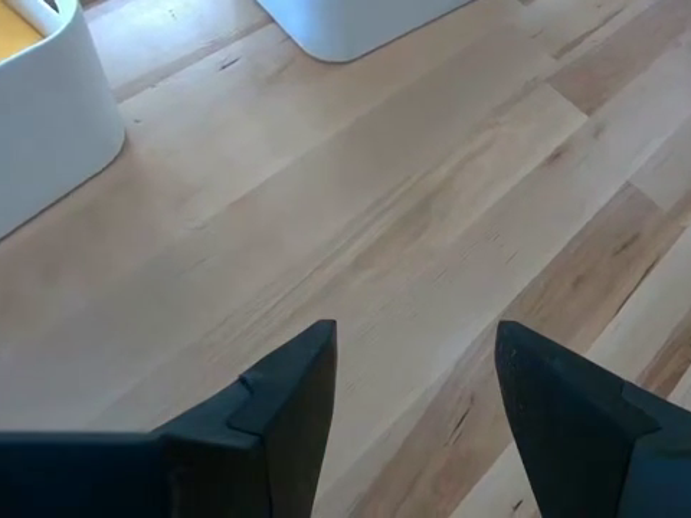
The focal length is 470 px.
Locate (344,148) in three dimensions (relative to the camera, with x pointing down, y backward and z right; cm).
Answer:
(-6.2, -26.7, 0.0)

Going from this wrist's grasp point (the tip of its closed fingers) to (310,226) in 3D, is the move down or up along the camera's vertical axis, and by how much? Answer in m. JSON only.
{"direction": "up", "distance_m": 0.037}

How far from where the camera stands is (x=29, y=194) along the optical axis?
22.6 cm

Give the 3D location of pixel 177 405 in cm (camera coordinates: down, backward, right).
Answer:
(6.4, -20.8, -7.3)

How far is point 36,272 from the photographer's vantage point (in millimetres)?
227

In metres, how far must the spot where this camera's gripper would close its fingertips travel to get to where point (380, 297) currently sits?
0.12

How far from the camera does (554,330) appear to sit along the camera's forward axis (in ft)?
0.76

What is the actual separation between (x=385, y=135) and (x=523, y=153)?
8.5 centimetres

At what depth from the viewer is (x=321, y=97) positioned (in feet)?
0.92

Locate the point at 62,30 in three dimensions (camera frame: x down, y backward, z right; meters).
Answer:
(-0.085, -0.181, -0.104)

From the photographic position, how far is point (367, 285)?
235 mm

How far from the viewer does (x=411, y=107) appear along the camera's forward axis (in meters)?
0.28

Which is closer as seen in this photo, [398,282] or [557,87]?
[398,282]

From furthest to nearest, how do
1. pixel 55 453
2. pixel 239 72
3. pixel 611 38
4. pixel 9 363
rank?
1. pixel 611 38
2. pixel 239 72
3. pixel 9 363
4. pixel 55 453

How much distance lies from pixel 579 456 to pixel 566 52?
0.32 meters

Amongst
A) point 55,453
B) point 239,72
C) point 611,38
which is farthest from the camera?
point 611,38

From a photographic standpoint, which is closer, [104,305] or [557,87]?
[104,305]

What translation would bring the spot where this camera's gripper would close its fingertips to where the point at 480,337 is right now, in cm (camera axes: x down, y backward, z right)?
(1.9, -12.0, 4.9)

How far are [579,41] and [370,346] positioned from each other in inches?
10.46

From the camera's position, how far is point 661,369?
0.23 metres

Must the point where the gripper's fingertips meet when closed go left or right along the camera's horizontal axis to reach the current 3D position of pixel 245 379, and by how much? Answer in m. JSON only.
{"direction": "left", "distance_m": 0.035}

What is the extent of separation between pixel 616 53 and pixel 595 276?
179mm

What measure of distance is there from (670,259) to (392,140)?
175 millimetres

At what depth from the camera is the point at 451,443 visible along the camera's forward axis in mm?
208

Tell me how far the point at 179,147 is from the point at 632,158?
271 millimetres

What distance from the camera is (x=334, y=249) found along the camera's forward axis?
0.24 meters

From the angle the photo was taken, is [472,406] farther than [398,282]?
No
